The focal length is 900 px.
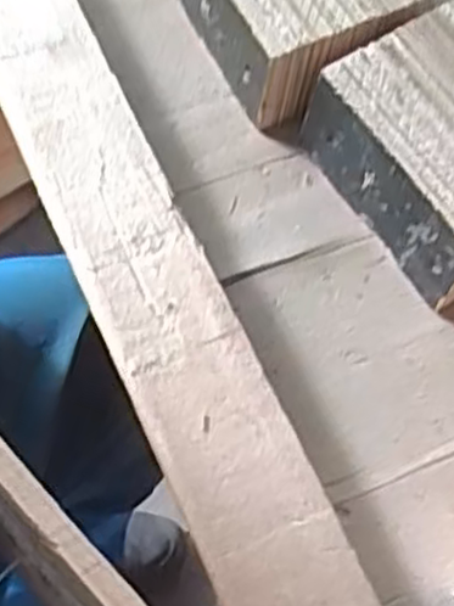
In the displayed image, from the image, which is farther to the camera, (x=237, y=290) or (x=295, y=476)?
(x=237, y=290)

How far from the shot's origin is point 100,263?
0.436 metres

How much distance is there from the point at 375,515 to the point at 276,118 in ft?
0.711

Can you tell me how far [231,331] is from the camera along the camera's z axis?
426 mm

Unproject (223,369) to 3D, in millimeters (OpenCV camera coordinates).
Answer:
(-2, 31, 417)

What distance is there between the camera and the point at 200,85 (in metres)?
0.505

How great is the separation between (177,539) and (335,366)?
0.883 ft

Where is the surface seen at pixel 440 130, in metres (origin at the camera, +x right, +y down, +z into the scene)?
(0.100, -0.080, 0.437)

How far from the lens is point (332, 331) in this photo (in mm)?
452

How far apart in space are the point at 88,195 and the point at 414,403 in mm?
190

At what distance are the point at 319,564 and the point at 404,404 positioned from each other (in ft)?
0.311

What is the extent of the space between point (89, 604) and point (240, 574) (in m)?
0.065

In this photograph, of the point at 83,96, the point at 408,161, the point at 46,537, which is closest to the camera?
the point at 46,537

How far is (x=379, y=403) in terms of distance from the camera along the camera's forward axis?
437 mm

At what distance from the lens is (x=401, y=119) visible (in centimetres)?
43.7

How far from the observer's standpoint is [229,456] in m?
0.402

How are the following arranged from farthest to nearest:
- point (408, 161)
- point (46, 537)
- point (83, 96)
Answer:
point (83, 96)
point (408, 161)
point (46, 537)

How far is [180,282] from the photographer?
1.425 ft

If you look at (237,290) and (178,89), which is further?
(178,89)

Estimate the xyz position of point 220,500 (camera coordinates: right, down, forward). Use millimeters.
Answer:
(-3, 87, 392)

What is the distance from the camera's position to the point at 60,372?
556 mm

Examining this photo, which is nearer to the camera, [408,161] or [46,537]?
[46,537]

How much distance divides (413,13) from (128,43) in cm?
15.6
